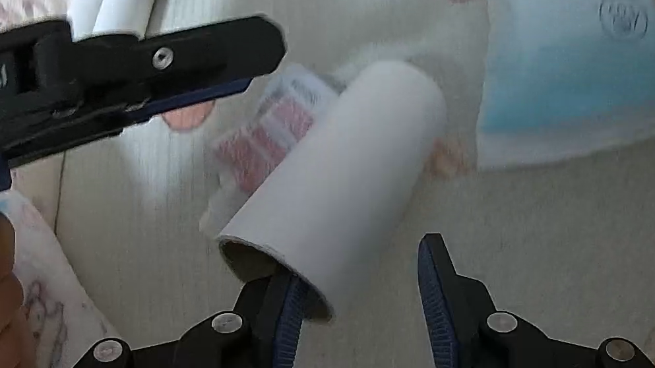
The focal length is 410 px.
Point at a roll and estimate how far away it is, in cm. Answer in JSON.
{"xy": [327, 210], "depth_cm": 11.4}
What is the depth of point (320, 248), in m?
0.11
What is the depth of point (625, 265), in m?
0.14
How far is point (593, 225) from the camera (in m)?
0.14
